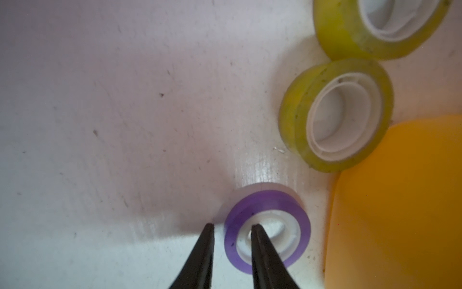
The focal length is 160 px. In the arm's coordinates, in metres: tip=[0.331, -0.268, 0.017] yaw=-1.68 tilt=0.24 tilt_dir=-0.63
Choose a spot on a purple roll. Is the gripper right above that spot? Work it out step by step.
Purple roll: at (268, 208)
Going straight down, the gripper lands at: (231, 233)
Offset right in the image ≈ 0.021 m
Offset up in the image ≈ 0.016 m
Image right, in the arm's axes = (cos(yaw), sin(yaw)) = (cos(-1.68), sin(-1.68)) = (-0.109, -0.994)
Image up, in the arm's axes = (-sin(yaw), cos(yaw)) = (0.994, -0.109)
Move = offset right × image right + offset up × image up = 0.021 × (-0.109, -0.994) + 0.016 × (0.994, -0.109) = (0.014, -0.023) m
New position = tip + move = (0.331, -0.268) + (0.014, -0.023) = (0.345, -0.291) m
Distance to move = √(0.014² + (-0.023)²) = 0.027 m
Lined up (within 0.02 m)? 0.027 ≥ 0.02, so no
